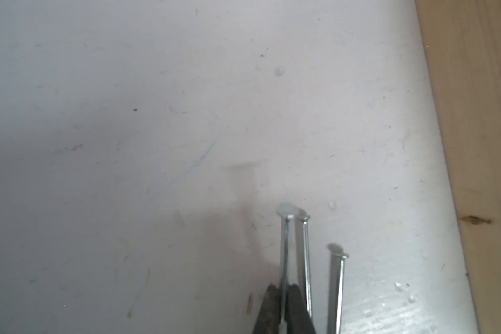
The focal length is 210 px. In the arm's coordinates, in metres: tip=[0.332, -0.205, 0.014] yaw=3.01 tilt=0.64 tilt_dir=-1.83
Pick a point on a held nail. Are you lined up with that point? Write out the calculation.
Held nail: pixel (285, 245)
Going straight down, the gripper lands at: (281, 292)
Error right in the picture ≈ 0.002 m
Error up in the picture ≈ 0.019 m
Picture right, in the arm's axes = (cos(yaw), sin(yaw)) = (cos(3.01), sin(3.01)) = (-0.991, 0.131)
Picture up, in the arm's axes = (-sin(yaw), cos(yaw)) = (-0.131, -0.991)
Move = error right × picture right + error up × picture up = 0.002 × (-0.991, 0.131) + 0.019 × (-0.131, -0.991) = (-0.004, -0.019) m
Target = tip + move = (0.332, -0.205) + (-0.004, -0.019) = (0.328, -0.224) m
Distance to move = √((-0.004)² + (-0.019)²) = 0.019 m
Lined up (within 0.02 m)? 0.019 < 0.02, so yes
